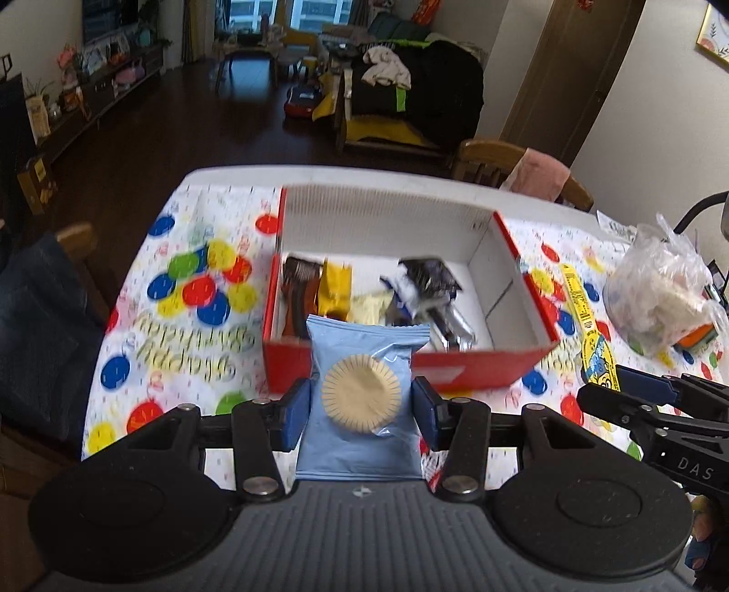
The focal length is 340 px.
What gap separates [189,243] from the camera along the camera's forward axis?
438 millimetres

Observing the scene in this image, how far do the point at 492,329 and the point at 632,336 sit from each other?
0.335 metres

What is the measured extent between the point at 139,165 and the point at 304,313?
84.56 inches

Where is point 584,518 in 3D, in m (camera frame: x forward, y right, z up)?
(0.042, 0.040, -0.039)

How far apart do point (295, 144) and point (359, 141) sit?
1.451 ft

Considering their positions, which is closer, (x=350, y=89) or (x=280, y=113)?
(x=350, y=89)

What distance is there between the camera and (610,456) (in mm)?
58

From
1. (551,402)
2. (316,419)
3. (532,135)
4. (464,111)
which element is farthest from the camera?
(532,135)

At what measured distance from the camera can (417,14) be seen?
225.2cm

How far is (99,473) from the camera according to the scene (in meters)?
0.051

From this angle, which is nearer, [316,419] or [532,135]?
[316,419]

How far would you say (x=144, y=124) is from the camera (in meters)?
2.086

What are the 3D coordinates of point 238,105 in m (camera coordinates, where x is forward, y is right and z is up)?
(2.430, -1.043, 1.694)

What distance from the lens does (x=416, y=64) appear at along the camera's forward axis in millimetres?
1595

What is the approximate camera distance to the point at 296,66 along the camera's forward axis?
3268mm

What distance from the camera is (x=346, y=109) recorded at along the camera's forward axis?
1764 mm

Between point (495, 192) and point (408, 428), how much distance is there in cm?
67.5

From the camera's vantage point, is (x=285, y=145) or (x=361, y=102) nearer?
(x=361, y=102)

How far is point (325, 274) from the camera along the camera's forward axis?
32.8cm

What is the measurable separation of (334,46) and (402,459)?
2920 millimetres

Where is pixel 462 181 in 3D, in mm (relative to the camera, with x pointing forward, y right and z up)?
(919, 296, 356)

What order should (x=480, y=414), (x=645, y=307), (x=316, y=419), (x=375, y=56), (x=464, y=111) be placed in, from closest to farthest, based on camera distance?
(x=480, y=414)
(x=316, y=419)
(x=645, y=307)
(x=375, y=56)
(x=464, y=111)

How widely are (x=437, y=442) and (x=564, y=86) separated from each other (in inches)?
106.93
